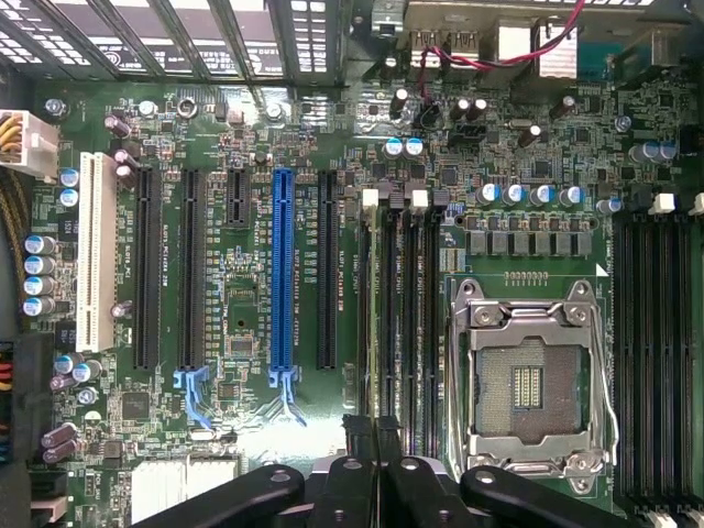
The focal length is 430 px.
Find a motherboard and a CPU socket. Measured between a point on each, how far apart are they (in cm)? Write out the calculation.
Motherboard: at (275, 264), depth ≈ 19.8 cm
CPU socket: at (526, 384), depth ≈ 20.5 cm
Difference across the image ≈ 13.1 cm
Depth difference = 20.5 - 19.8 = 0.7 cm
Distance = √(difference across the image² + depth difference²) = √(13.1² + 0.7²) = 13.1 cm
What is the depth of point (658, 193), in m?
0.213
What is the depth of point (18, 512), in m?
0.165
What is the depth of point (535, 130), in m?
0.199
